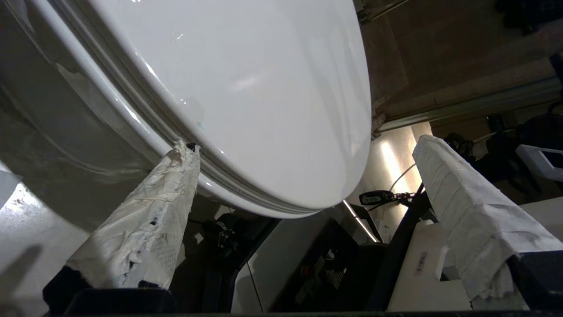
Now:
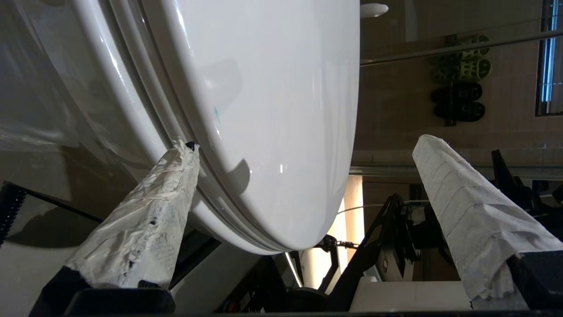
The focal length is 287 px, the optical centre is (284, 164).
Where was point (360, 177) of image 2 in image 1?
[427, 123]
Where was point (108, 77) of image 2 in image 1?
[131, 124]
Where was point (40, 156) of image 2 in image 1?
[135, 181]
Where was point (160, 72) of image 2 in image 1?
[157, 112]
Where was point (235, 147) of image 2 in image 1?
[230, 144]
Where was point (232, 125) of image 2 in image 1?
[221, 129]
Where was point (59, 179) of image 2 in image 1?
hidden
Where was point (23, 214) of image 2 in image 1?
hidden
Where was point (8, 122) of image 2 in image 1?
[109, 163]
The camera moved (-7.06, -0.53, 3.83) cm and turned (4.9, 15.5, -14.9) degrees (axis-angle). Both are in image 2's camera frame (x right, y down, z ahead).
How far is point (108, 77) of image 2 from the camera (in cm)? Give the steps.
Match in image 1: (131, 124)
Lens distortion: small
Without the rotation = (131, 124) rotated by (-4.9, -15.5, 14.9) degrees = (33, 87)
Parallax in x = 33 - 108 = -75 px
Pixels from centre = 33 - 284 = -251 px
Depth = (focal length × move right - pixels from centre × move ahead) / parallax = (287 × (-7.06) - (-251) × 3.83) / (-75) = (-2026.22 - (-961.33)) / (-75) = -1064.89 / (-75) = 14.2 cm
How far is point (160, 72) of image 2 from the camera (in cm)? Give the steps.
Match in image 1: (157, 112)
Lens distortion: small
Without the rotation = (157, 112) rotated by (-4.9, -15.5, 14.9) degrees = (72, 84)
Parallax in x = 72 - 160 = -88 px
Pixels from centre = 72 - 284 = -212 px
Depth = (focal length × move right - pixels from centre × move ahead) / parallax = (287 × (-7.06) - (-212) × 3.83) / (-88) = (-2026.22 - (-811.96)) / (-88) = -1214.26 / (-88) = 13.8 cm
